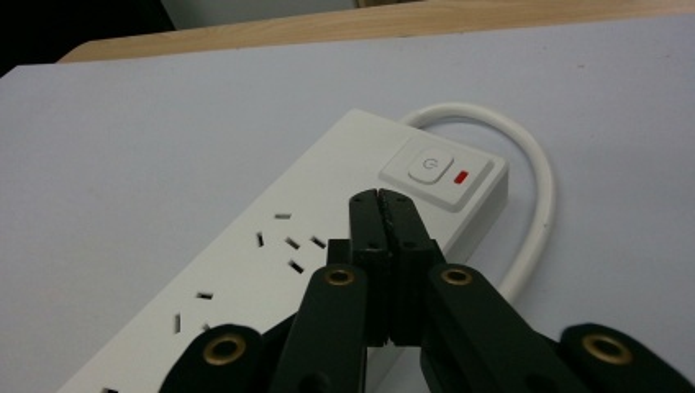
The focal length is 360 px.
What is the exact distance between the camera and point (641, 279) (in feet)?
0.400

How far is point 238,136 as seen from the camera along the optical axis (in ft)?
0.793

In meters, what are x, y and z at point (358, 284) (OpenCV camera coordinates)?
(0.002, 0.017, 0.067)

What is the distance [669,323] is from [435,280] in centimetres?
9.9

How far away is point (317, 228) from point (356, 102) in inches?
4.47

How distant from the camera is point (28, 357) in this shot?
0.577ft

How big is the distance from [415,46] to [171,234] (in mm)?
200

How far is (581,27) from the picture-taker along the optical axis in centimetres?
21.2

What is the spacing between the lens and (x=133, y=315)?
0.174 metres

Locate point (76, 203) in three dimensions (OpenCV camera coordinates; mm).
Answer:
(-190, 5, 248)

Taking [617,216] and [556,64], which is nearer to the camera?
[617,216]

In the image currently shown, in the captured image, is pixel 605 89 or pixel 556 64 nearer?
pixel 605 89

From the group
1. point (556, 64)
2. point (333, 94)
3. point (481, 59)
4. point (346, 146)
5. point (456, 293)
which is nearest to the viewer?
point (456, 293)

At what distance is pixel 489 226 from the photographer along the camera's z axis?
14.8 centimetres

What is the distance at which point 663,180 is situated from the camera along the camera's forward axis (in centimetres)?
14.1

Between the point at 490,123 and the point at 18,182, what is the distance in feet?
1.187

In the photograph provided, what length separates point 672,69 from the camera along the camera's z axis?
0.174 m
